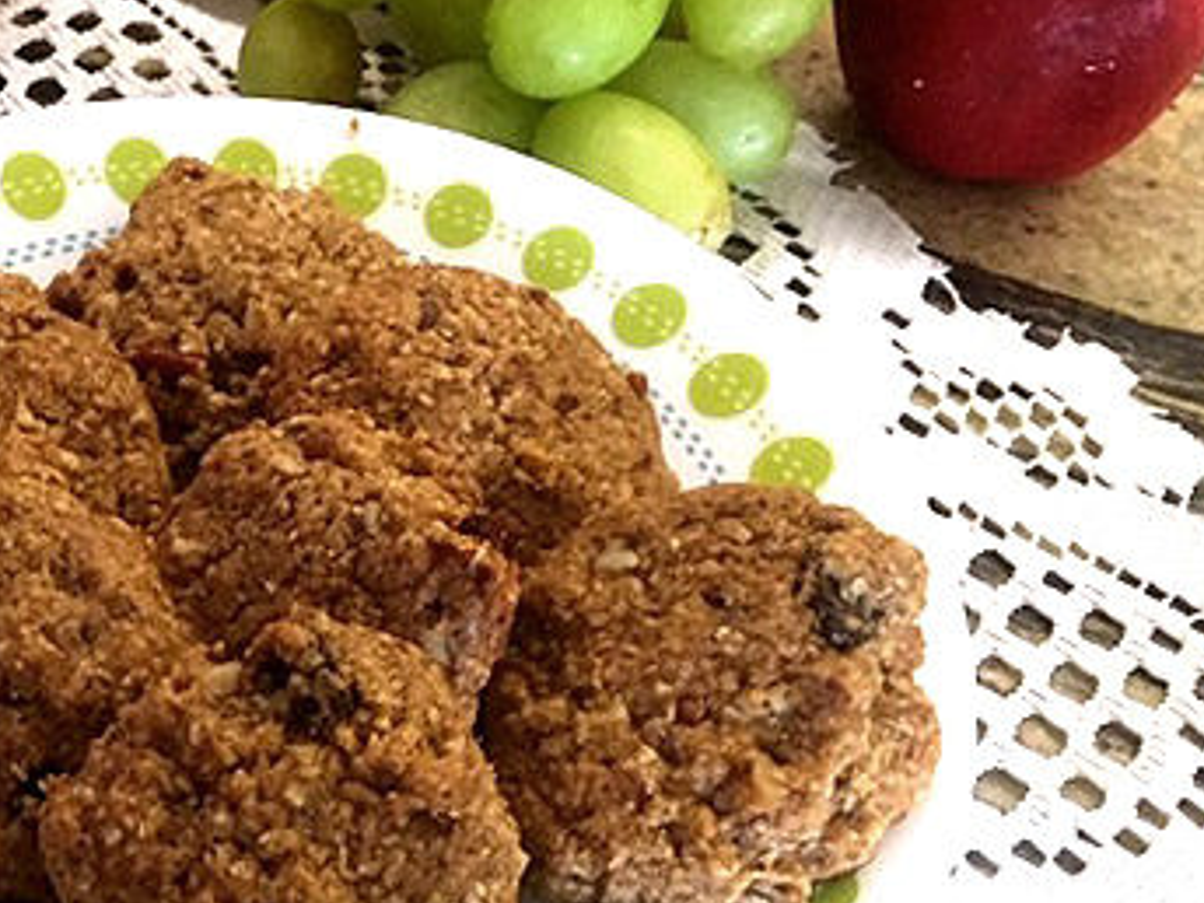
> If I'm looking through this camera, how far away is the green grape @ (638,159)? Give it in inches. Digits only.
21.7
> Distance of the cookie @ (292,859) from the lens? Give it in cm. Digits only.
42.7
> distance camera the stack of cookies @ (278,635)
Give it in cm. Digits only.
43.7
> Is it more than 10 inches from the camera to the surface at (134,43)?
yes
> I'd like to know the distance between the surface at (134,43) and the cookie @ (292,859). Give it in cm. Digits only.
23.6
